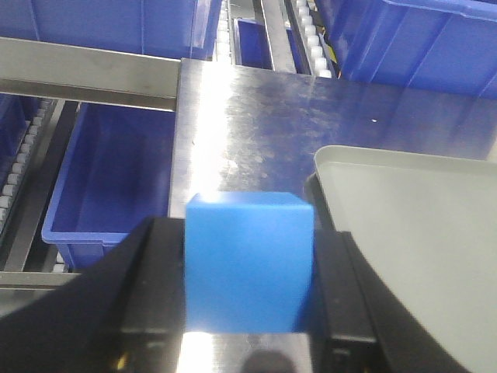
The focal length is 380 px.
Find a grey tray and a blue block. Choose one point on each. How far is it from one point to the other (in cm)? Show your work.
Grey tray: at (418, 213), depth ~ 36.2 cm
Blue block: at (249, 240), depth ~ 9.5 cm
Offset across the image ~ 16.7 cm
Depth offset = 36.2 - 9.5 = 26.7 cm
Distance = sqrt(offset across the image**2 + depth offset**2) = sqrt(16.7**2 + 26.7**2) = 31.5 cm
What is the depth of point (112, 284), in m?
0.081
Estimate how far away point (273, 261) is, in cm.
9.8
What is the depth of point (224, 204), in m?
0.093
